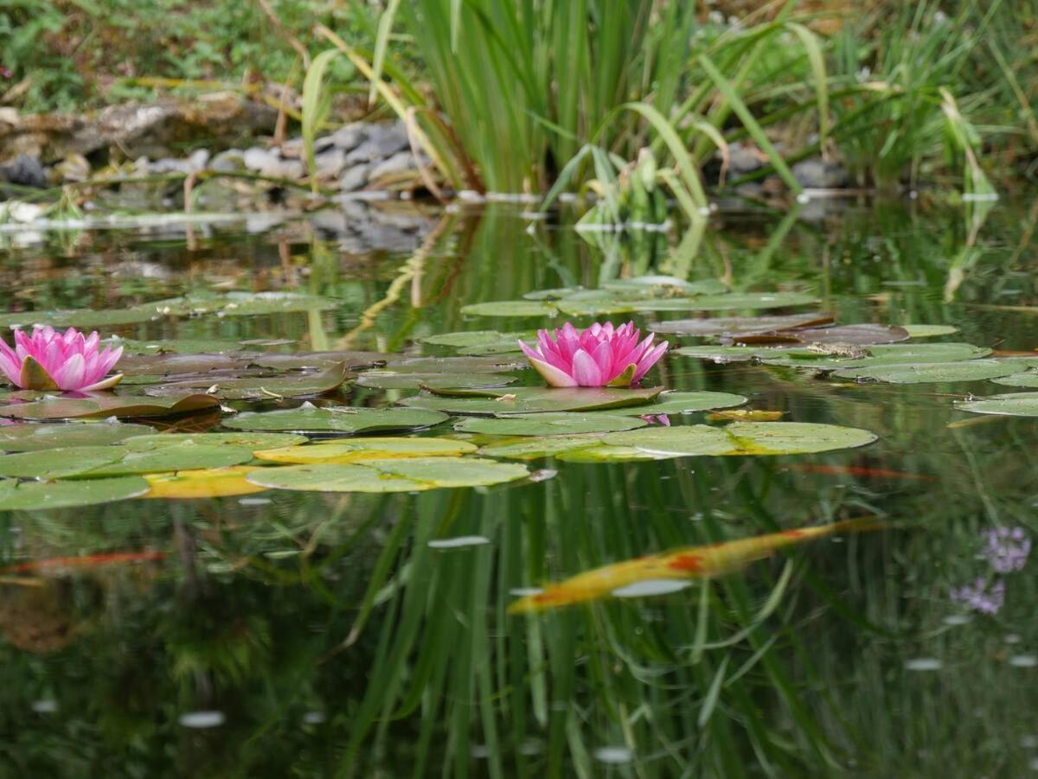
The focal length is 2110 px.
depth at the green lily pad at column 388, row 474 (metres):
1.51
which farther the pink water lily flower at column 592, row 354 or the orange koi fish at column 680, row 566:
pink water lily flower
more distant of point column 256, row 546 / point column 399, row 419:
point column 399, row 419
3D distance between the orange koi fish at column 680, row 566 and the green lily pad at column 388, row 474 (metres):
0.28
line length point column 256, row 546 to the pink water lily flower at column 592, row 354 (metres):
0.51
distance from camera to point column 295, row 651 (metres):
1.19
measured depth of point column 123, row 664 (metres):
1.17
